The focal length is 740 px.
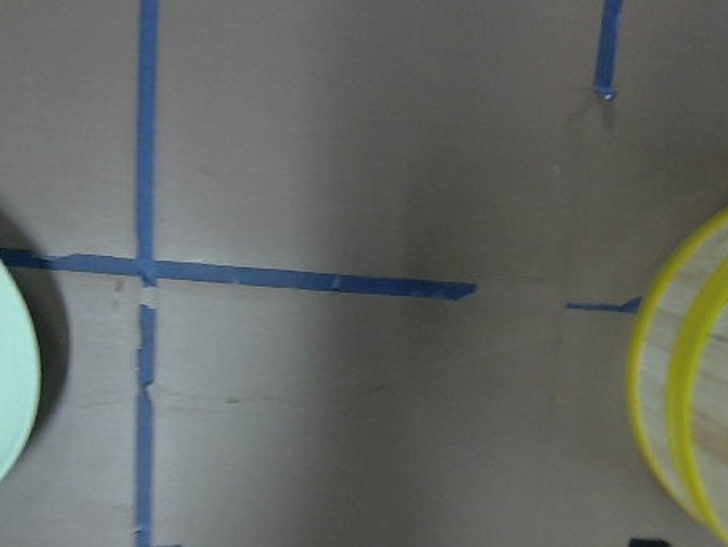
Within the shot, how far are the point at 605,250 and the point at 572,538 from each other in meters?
0.18

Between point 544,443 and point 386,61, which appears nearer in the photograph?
point 386,61

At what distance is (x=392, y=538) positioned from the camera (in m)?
0.46

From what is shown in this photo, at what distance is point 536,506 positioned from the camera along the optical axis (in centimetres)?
46.0

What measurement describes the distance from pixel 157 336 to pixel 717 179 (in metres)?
0.34

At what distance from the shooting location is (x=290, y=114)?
0.42 m

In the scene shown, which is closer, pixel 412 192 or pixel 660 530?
pixel 412 192

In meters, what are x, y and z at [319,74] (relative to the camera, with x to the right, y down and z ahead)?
(-0.025, -0.112, 0.421)

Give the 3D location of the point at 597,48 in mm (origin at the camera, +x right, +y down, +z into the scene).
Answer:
(131, -126, 422)

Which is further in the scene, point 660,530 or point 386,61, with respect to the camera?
point 660,530

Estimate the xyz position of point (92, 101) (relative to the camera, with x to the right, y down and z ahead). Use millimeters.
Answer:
(-154, -97, 419)

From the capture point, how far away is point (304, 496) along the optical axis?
1.494ft

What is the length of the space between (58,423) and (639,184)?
1.223 ft

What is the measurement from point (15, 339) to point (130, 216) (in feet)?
0.33

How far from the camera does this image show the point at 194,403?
44.4 centimetres

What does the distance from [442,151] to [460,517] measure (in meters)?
0.23

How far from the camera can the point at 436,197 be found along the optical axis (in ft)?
1.42

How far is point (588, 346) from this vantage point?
0.45 meters

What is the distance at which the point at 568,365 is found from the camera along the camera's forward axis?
0.45 meters

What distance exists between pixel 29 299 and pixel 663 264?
0.37 m

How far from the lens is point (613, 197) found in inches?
17.09
